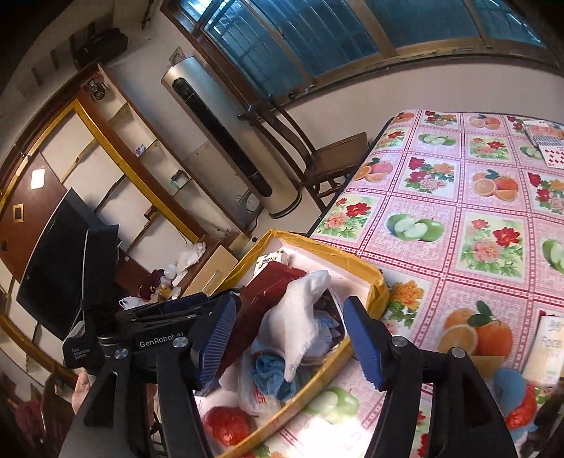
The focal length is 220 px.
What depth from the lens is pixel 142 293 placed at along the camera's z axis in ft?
5.165

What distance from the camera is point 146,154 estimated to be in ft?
4.887

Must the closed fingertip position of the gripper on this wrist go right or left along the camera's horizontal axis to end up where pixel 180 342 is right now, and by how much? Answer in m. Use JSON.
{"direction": "left", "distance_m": 0.046}

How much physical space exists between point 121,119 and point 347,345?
220.6cm

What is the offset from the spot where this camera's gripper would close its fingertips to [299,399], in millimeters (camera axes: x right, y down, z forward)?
(10, 113, 38)

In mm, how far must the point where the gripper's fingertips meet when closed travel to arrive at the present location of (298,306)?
70

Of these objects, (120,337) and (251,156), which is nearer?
(120,337)

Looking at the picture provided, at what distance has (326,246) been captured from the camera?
0.916 feet

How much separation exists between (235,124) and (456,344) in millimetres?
1893

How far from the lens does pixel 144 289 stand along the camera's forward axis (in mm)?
1598

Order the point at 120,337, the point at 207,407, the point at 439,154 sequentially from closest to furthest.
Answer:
the point at 120,337
the point at 207,407
the point at 439,154

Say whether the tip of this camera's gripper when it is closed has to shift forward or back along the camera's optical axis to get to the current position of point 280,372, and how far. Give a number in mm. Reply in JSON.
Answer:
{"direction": "forward", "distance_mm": 59}

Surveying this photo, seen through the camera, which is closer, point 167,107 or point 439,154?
point 439,154

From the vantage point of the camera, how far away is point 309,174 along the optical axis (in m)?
1.215

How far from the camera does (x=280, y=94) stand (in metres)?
1.556

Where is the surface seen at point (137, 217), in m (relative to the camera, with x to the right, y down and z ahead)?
(-1.318, -0.217, 1.564)

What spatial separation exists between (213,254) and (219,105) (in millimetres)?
1223

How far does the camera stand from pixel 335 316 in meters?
0.211

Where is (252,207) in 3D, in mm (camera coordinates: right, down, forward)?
(-379, -377, 2282)

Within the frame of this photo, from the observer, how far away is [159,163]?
1.589 metres

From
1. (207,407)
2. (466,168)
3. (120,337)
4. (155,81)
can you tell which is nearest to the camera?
(120,337)

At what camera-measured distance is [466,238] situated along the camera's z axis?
20.9 cm

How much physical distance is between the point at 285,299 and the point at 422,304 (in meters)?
0.153

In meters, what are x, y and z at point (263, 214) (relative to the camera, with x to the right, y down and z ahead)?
(-0.269, -0.313, 2.360)

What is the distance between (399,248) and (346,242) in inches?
3.21

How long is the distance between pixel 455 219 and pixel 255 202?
7.150 ft

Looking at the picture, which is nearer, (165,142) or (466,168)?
(466,168)
